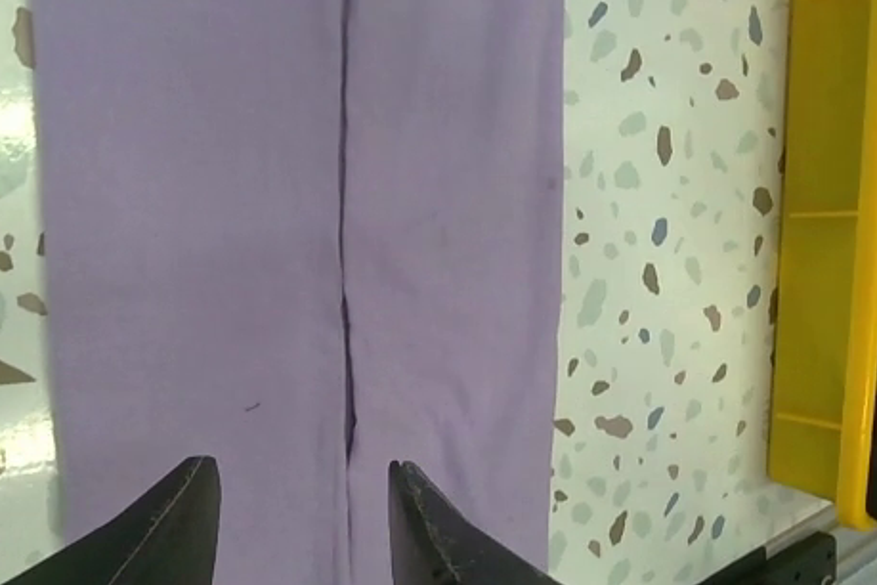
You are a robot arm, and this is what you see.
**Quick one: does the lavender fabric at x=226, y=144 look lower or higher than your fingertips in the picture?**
Higher.

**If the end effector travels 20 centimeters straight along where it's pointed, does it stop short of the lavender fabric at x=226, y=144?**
No.

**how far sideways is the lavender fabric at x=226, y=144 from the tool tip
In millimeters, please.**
left: 34

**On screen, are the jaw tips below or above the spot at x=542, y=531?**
Above.

